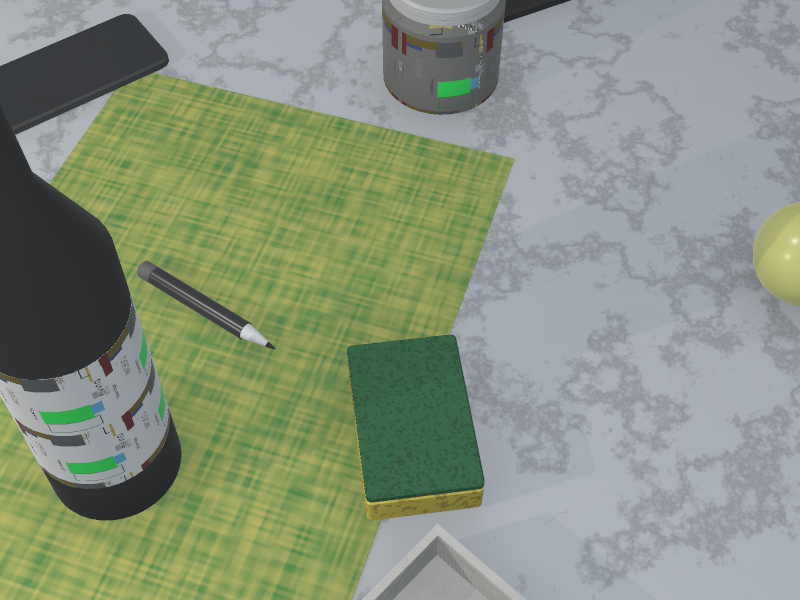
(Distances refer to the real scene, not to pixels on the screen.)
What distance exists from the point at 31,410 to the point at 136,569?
0.421ft

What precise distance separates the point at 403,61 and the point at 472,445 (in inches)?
11.83

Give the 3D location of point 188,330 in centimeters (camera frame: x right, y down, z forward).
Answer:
(-13.5, 1.9, 70.1)

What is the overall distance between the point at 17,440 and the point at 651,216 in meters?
0.436

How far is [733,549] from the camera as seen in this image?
61.5 cm

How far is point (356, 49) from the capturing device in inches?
33.81

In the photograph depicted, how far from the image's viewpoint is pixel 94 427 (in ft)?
1.788

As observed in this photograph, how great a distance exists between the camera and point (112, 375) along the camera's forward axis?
52.6 centimetres

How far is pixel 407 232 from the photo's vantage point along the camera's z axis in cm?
74.9

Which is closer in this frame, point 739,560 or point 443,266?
point 739,560

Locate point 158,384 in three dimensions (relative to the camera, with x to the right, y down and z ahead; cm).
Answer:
(-12.9, 4.5, 58.8)

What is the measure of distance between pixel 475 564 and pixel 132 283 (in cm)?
29.9

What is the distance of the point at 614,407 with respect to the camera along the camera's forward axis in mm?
669

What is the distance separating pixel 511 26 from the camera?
2.869 ft

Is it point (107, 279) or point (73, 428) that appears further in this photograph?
point (73, 428)

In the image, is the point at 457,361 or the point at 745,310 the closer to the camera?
the point at 457,361

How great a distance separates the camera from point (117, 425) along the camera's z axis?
55.5 centimetres
